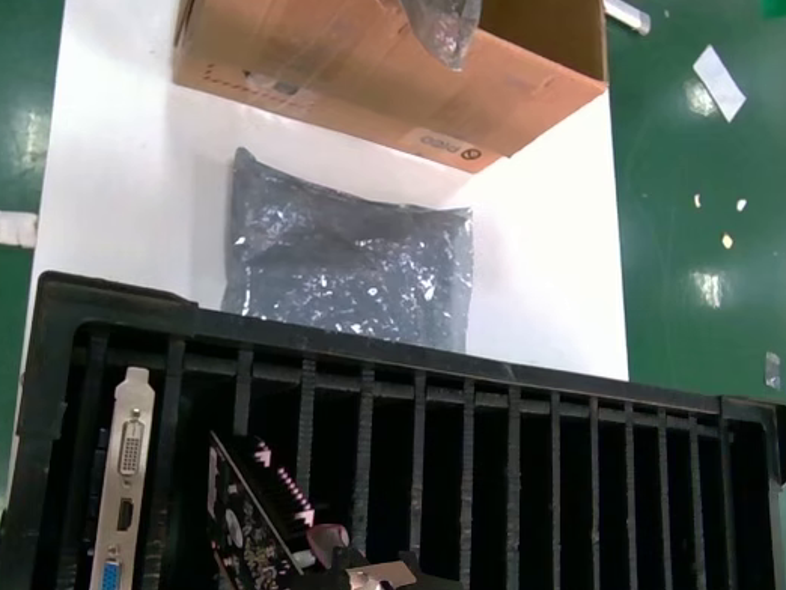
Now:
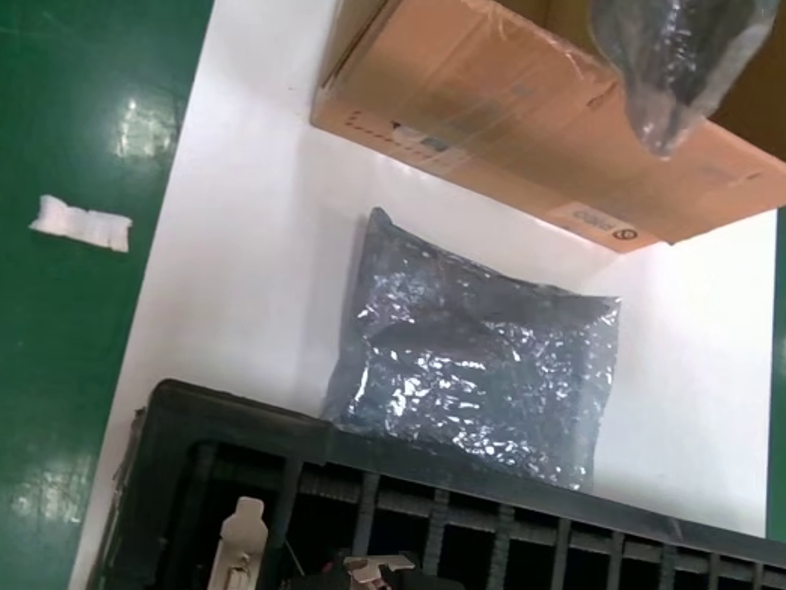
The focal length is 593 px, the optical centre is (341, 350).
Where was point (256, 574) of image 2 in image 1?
[148, 426]
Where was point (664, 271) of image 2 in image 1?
[510, 184]
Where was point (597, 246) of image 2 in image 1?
[449, 168]
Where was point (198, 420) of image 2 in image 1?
[80, 306]
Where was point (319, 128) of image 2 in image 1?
[183, 86]
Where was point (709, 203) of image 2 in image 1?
[525, 113]
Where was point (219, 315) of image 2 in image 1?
[111, 257]
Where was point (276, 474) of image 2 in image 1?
[162, 357]
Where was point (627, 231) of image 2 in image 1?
[471, 150]
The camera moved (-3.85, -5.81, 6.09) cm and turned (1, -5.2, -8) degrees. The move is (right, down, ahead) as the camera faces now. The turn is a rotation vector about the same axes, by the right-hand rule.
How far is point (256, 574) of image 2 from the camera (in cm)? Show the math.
Match in image 1: (148, 426)
Lens distortion: small
With the camera's turn undone = (148, 426) rotated by (-1, 5.2, 8) degrees = (196, 411)
Parallax in y = 411 - 574 = -163 px
Pixels from centre = 411 - 350 = 61 px
Depth = (focal length · move down - pixels from centre · move ahead) / parallax = (593 · (-5.81) - 61 · 6.09) / (-163) = (-3445.33 - 371.49) / (-163) = -3816.82 / (-163) = 23.4 cm
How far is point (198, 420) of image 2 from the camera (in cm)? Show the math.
Match in image 1: (80, 306)
Lens distortion: small
With the camera's turn undone = (80, 306) rotated by (-1, 5.2, 8) degrees = (150, 287)
Parallax in y = 287 - 420 = -133 px
Pixels from centre = 287 - 350 = -63 px
Depth = (focal length · move down - pixels from centre · move ahead) / parallax = (593 · (-5.81) - (-63) · 6.09) / (-133) = (-3445.33 - (-383.67)) / (-133) = -3061.66 / (-133) = 23.0 cm
